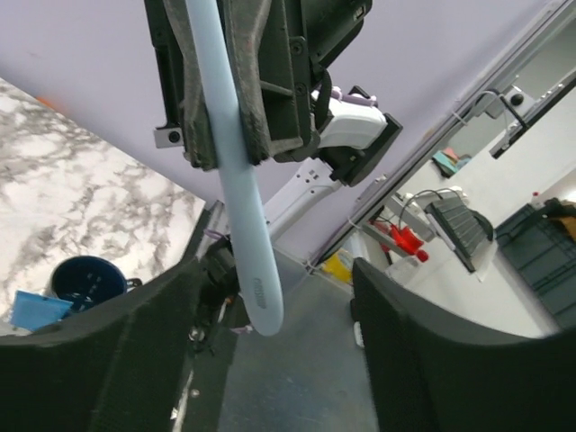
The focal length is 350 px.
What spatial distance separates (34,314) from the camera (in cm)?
33.3

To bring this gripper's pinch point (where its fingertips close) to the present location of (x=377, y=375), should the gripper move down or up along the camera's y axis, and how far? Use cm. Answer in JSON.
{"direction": "down", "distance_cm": 2.6}

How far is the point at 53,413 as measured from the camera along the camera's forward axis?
0.201ft

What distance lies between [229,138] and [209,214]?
2.563 ft

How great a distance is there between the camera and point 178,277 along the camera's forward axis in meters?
0.120

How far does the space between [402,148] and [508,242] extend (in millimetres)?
2056

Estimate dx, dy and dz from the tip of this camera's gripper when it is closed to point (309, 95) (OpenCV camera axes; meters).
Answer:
(0.016, -0.081, 0.027)

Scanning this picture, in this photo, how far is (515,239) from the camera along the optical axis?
2.375m

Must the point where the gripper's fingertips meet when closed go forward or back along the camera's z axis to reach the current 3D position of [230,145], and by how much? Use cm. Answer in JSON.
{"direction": "back", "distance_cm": 4.7}

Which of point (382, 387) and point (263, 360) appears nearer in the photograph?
point (382, 387)

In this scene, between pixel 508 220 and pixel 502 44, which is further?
pixel 508 220

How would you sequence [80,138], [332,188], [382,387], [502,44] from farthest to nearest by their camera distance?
1. [80,138]
2. [502,44]
3. [332,188]
4. [382,387]

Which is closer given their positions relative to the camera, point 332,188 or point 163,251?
point 332,188

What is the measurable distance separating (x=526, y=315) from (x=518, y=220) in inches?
26.40

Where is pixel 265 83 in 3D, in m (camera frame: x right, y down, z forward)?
(-0.011, -0.060, 0.154)

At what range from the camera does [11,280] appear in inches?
18.49

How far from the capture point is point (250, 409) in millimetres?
557

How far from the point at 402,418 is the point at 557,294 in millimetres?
2468

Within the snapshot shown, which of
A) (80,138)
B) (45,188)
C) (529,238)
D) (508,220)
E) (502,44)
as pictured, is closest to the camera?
(45,188)

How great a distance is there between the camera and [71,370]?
6.2 centimetres

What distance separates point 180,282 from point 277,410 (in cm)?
55.3

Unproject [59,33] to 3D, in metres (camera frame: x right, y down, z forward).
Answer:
(-0.470, -0.379, 0.708)

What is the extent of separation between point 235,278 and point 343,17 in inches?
16.94

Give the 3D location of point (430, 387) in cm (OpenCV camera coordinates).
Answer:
(2.5, 3.0, 6.3)

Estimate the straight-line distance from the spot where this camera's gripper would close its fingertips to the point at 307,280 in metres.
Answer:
0.783

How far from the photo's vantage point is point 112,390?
0.076m

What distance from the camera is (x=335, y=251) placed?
945mm
